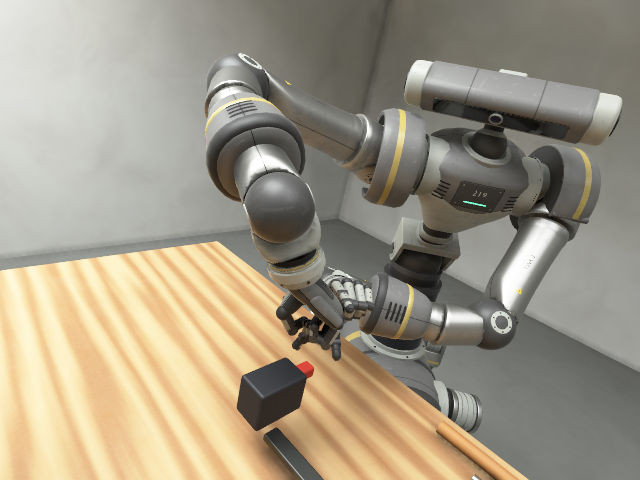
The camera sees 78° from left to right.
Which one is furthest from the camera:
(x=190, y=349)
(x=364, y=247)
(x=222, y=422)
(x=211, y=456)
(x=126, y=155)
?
(x=364, y=247)

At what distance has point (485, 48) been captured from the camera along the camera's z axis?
112.86 inches

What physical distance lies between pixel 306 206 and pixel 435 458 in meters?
0.467

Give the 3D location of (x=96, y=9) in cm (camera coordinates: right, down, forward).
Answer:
(-114.0, -117.6, 202.0)

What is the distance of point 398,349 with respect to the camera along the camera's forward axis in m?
1.095

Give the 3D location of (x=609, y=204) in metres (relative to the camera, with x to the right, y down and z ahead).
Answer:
(1.796, -0.220, 2.458)

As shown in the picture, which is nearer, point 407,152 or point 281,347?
point 407,152

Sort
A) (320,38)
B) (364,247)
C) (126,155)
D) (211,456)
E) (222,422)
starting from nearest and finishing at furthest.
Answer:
(211,456) < (222,422) < (126,155) < (320,38) < (364,247)

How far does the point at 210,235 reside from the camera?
3033 millimetres

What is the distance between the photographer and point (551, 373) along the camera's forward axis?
2.239 metres

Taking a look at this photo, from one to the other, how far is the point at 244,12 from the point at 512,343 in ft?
8.853

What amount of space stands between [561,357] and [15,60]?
336.8 cm

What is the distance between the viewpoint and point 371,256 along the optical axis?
10.861 ft

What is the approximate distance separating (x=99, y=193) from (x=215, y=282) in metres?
1.831

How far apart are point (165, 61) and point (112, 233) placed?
1.113 metres

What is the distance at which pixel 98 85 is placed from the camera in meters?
2.159

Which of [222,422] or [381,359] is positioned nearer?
[222,422]

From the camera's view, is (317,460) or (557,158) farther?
(557,158)

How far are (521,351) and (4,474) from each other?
2531 millimetres

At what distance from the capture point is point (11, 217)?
2127 mm

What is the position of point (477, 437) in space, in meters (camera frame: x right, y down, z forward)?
(0.666, 0.835, 1.674)

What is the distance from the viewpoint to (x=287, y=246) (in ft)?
1.381

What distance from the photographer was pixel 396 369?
41.22 inches
